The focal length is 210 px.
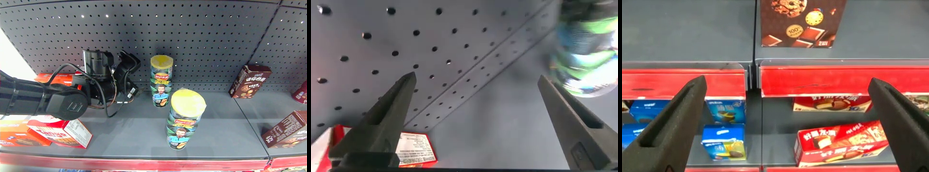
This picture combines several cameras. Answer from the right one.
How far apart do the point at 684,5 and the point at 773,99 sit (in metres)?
0.416

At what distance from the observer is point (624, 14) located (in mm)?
315

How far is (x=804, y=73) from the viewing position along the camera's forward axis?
265 millimetres

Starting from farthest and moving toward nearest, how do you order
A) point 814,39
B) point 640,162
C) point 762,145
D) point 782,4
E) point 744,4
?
point 762,145, point 744,4, point 814,39, point 782,4, point 640,162

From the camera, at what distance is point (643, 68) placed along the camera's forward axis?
0.258 metres

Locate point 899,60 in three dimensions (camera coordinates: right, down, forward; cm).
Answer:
(15.7, -3.2, 27.0)

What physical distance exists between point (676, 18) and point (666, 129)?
0.900 ft

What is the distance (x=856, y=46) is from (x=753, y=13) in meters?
0.158

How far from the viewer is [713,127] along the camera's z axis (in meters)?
0.499

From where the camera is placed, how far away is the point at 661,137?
0.080 metres

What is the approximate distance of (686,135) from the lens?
0.312 ft

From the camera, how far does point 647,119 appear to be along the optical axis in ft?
1.814

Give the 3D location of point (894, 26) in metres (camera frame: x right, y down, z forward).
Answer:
(0.173, -0.087, 0.311)

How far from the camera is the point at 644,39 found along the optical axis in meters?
0.282

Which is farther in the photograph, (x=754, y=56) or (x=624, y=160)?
(x=754, y=56)

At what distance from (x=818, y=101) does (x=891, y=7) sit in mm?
343

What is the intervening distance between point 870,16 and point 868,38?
53 mm

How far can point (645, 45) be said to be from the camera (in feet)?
0.906

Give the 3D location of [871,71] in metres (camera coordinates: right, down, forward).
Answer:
(0.120, -0.019, 0.268)

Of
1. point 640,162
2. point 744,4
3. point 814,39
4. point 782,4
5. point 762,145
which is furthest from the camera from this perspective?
point 762,145

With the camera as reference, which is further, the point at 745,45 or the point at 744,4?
the point at 744,4

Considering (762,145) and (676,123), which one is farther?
(762,145)

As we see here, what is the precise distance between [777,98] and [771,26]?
1.477ft
